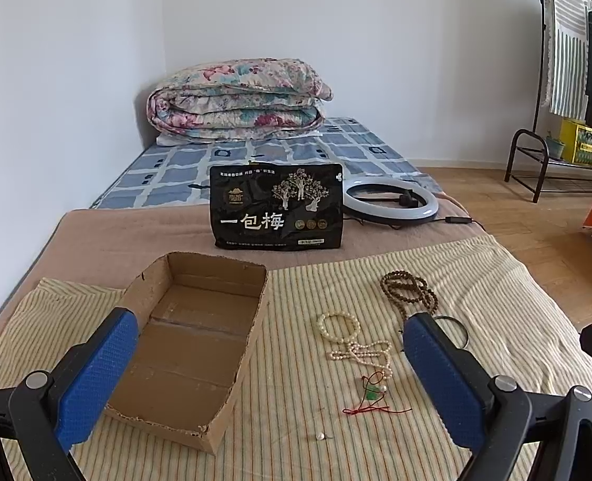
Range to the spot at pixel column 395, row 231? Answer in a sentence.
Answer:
Relative to the camera, the spot at pixel column 395, row 231 sits at a depth of 25 inches.
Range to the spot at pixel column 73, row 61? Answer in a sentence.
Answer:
Relative to the camera, the spot at pixel column 73, row 61 sits at a depth of 24 inches.
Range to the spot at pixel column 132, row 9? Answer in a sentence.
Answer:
Relative to the camera, the spot at pixel column 132, row 9 sits at a depth of 36 inches.
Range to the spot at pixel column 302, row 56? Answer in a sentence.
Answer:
Relative to the camera, the spot at pixel column 302, row 56 sits at a depth of 60 inches.
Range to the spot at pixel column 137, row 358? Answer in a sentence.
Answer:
Relative to the camera, the spot at pixel column 137, row 358 sits at a depth of 14 inches.
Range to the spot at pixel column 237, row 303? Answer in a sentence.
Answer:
Relative to the camera, the spot at pixel column 237, row 303 sits at a depth of 18 inches.
